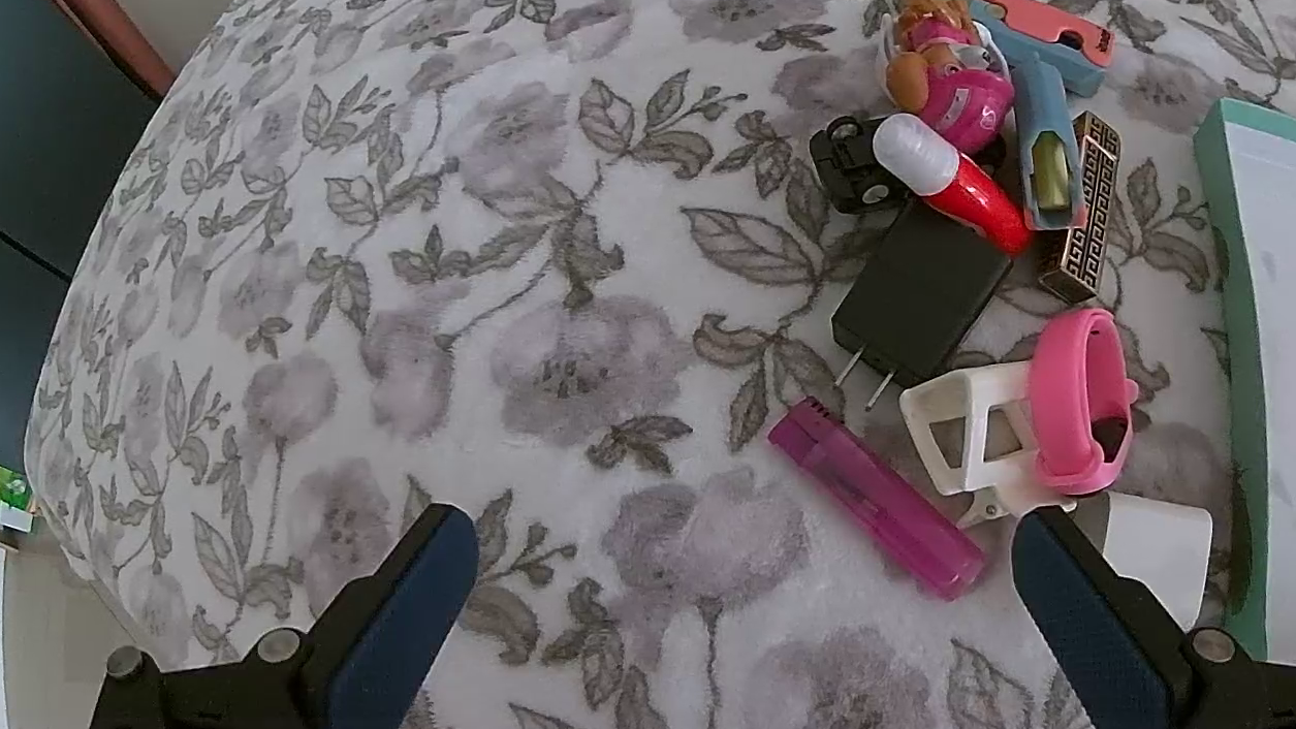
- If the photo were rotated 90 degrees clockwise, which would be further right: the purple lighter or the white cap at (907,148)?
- The white cap
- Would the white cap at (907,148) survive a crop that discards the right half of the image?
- No
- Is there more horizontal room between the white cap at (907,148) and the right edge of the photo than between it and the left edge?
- No
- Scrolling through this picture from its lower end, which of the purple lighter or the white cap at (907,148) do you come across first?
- The purple lighter
